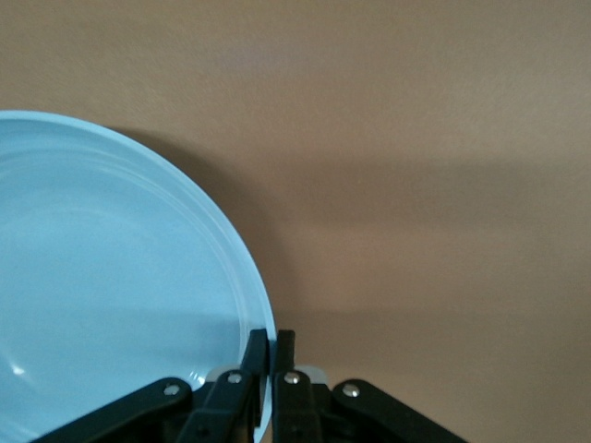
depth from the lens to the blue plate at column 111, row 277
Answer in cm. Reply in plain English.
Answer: The camera sees the blue plate at column 111, row 277 at a depth of 16.4 cm.
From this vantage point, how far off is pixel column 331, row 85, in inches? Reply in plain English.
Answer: Measured from the camera, pixel column 331, row 85 is 6.2 in away.
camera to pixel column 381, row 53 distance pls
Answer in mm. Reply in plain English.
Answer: The z-distance from the camera to pixel column 381, row 53 is 156 mm.
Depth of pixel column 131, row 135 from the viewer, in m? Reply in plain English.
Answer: Pixel column 131, row 135 sits 0.163 m from the camera.
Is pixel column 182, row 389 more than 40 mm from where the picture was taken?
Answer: yes
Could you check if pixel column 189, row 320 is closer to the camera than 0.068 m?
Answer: no
